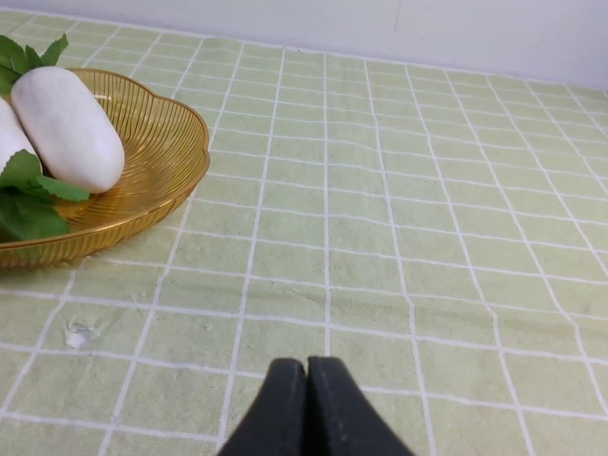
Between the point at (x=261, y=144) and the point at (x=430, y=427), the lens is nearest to the point at (x=430, y=427).
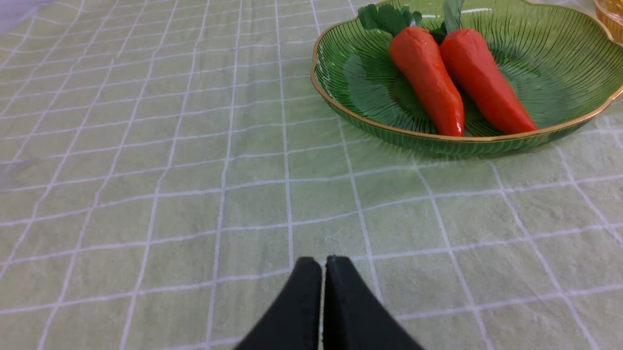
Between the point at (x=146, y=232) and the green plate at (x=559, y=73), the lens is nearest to the point at (x=146, y=232).
